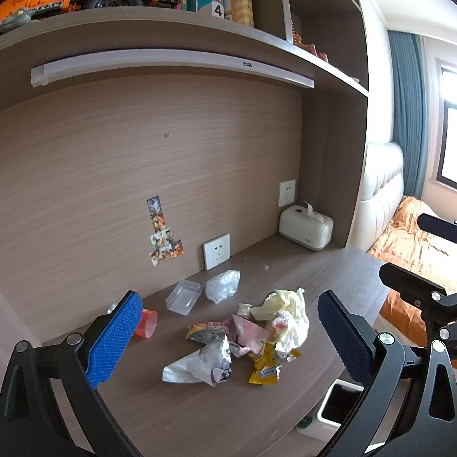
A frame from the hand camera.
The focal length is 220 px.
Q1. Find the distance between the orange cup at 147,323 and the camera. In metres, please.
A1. Looking through the camera, the orange cup at 147,323 is about 0.39 m away.

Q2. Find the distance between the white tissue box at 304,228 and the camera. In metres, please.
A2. Looking through the camera, the white tissue box at 304,228 is about 0.65 m away.

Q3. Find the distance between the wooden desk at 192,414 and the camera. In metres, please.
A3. Looking through the camera, the wooden desk at 192,414 is about 0.26 m away.

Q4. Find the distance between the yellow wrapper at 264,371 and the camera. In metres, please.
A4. Looking through the camera, the yellow wrapper at 264,371 is about 0.32 m away.

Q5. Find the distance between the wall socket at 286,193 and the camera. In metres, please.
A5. Looking through the camera, the wall socket at 286,193 is about 0.71 m away.

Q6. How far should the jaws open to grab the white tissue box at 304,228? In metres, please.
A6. For the white tissue box at 304,228, the width is 0.12 m.

